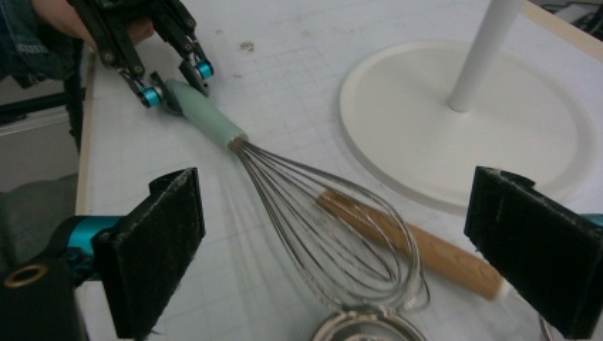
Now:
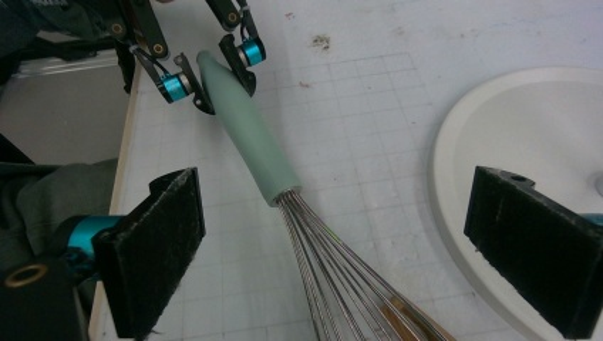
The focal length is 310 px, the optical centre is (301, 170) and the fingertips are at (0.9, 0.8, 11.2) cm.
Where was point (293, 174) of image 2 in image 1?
[238, 128]
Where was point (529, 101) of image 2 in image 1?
[401, 63]
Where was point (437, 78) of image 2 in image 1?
[337, 59]
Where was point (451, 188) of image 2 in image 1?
[355, 124]
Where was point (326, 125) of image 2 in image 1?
[258, 99]
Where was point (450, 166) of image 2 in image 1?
[352, 110]
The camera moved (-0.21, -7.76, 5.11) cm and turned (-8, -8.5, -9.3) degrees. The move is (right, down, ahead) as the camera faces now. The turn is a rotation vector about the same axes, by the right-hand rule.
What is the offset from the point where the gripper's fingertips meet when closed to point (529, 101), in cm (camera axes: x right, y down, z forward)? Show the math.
Match in image 1: (401, 63)
Lens distortion: small
With the camera's turn undone = (401, 63) rotated by (8, 8.5, 9.3) degrees = (485, 27)
Shift in y = 27 − 101 = -74 px
Pixels from centre = 27 − 170 = -143 px
Depth = (focal length × move down − pixels from centre × move ahead) / shift = (310 × (-7.76) − (-143) × 5.11) / (-74) = (-2405.6 − (-730.73)) / (-74) = -1674.87 / (-74) = 22.6 cm
Right of the camera ≈ 16.9 cm
Down from the camera ≈ -5.1 cm
From the fingertips = (right, down, depth) − fingertips = (16.9, -5.1, 22.6) − (0.9, 0.8, 11.2) = (16.0, -5.9, 11.4) cm
Would closing now pinch that exact spot? no
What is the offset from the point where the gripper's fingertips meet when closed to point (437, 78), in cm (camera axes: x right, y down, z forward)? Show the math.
Match in image 1: (337, 59)
Lens distortion: small
With the camera's turn undone = (337, 59) rotated by (8, 8.5, 9.3) degrees = (412, 15)
Shift in y = 15 − 78 = -63 px
Pixels from centre = 15 − 170 = -155 px
Depth = (focal length × move down − pixels from centre × move ahead) / shift = (310 × (-7.76) − (-155) × 5.11) / (-63) = (-2405.6 − (-792.05)) / (-63) = -1613.55 / (-63) = 25.6 cm
Right of the camera = (x − centre x) × depth / focal length = (437 − 301) × 25.6 / 310 = 11.2 cm
Down from the camera = (y − centre y) × depth / focal length = (78 − 170) × 25.6 / 310 = -7.6 cm
From the fingertips = (right, down, depth) − fingertips = (11.2, -7.6, 25.6) − (0.9, 0.8, 11.2) = (10.3, -8.4, 14.4) cm
Would closing now pinch that exact spot? no
